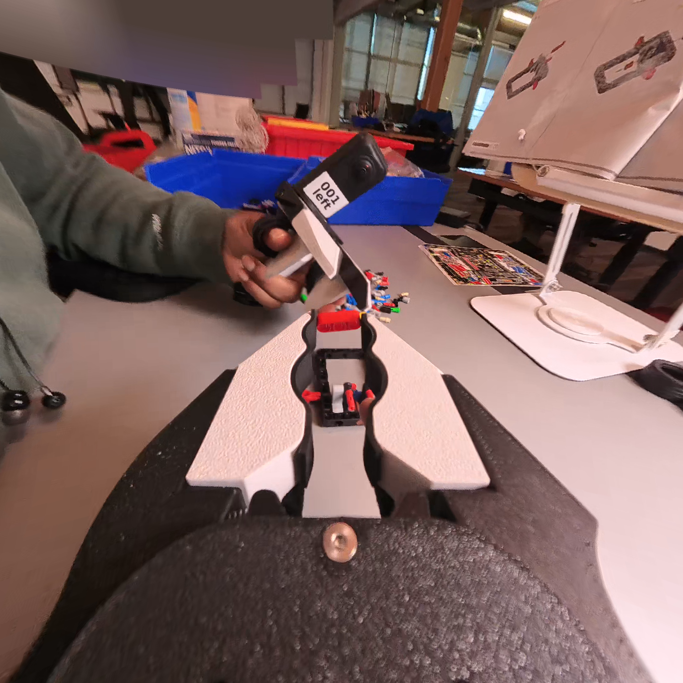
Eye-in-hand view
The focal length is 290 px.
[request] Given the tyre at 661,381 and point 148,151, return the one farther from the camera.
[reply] point 148,151
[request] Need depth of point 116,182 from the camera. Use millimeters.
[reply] 329
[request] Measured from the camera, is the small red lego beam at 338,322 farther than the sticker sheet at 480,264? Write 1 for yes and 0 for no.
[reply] 0
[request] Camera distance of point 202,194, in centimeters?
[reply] 59.0
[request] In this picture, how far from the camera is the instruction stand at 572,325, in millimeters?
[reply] 361
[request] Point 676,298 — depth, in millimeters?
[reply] 1512
